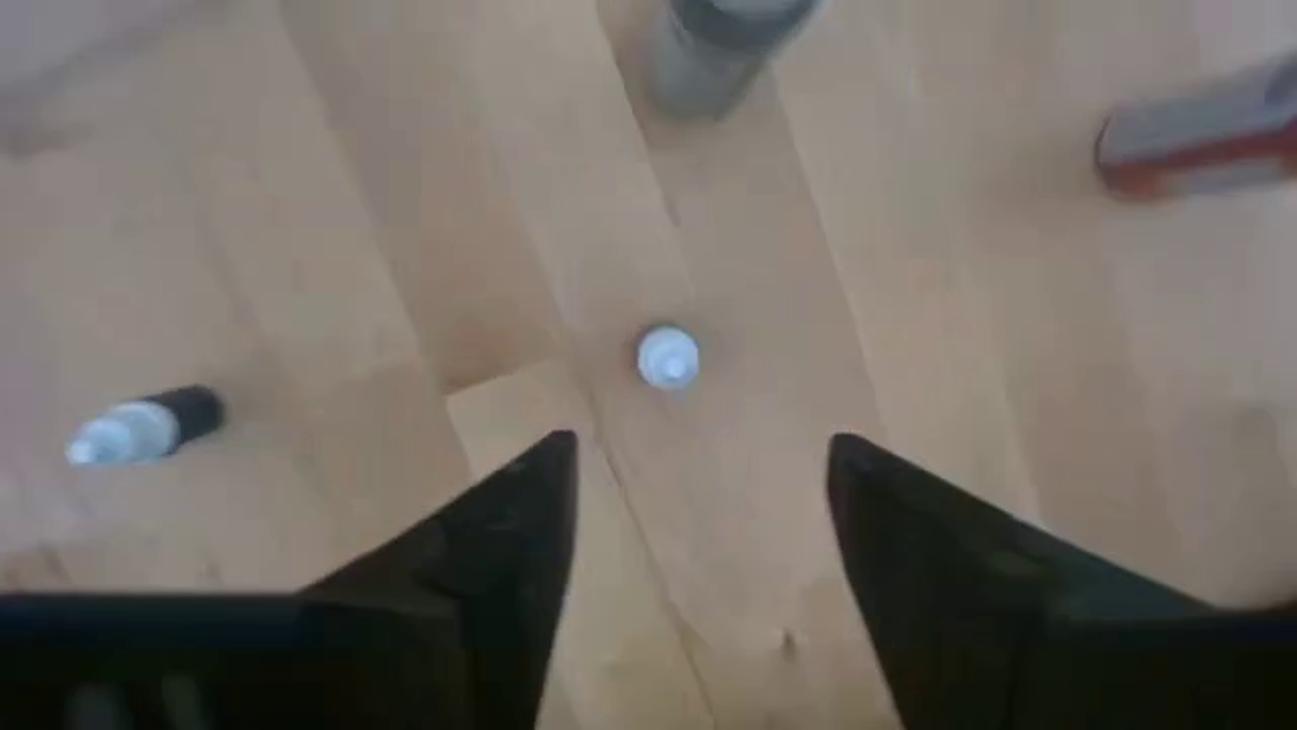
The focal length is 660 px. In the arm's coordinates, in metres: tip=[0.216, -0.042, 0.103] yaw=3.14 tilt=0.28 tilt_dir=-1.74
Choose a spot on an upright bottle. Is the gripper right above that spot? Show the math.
Upright bottle: at (667, 359)
Going straight down, the gripper lands at: (665, 396)
Gap right in the picture ≈ 0.000 m
Gap up in the picture ≈ 0.013 m
Picture right, in the arm's axes = (cos(yaw), sin(yaw)) = (cos(3.14), sin(3.14)) = (-1.000, 0.002)
Picture up, in the arm's axes = (-sin(yaw), cos(yaw)) = (-0.002, -1.000)
Move = gap right · picture right + gap up · picture up = 0.000 · (-1.000, 0.002) + 0.013 · (-0.002, -1.000) = (0.000, -0.013) m
Target = tip + move = (0.216, -0.042) + (0.000, -0.013) = (0.216, -0.055) m
Distance to move = √(0.000² + (-0.013)²) = 0.013 m
Lined up (within 0.02 m)? 0.013 < 0.02, so yes
